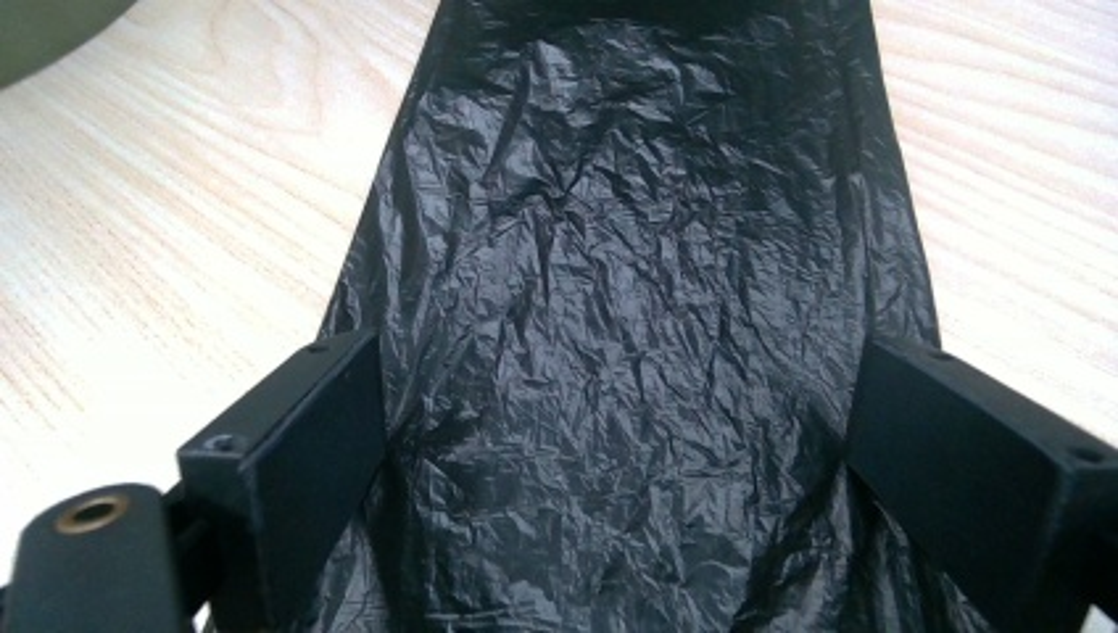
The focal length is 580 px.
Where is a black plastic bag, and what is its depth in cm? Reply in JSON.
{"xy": [634, 259], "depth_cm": 12.2}
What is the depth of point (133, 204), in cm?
12.8
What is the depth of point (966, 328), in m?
0.114
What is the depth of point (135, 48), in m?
0.154
